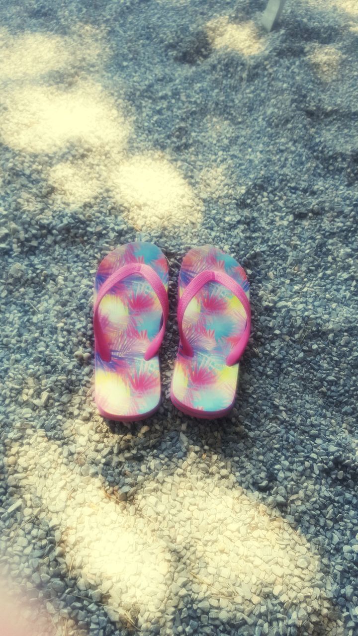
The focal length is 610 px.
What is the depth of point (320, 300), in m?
0.85
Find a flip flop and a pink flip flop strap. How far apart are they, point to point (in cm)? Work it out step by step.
Flip flop: pixel (129, 330), depth ≈ 80.5 cm
Pink flip flop strap: pixel (109, 285), depth ≈ 78.3 cm
Offset in the image plane ≈ 6.3 cm
Depth offset = 80.5 - 78.3 = 2.2 cm
Straight-line distance = √(offset in the image plane² + depth offset²) = √(6.3² + 2.2²) = 6.7 cm
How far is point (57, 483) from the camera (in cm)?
69.2
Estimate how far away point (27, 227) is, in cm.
88.8
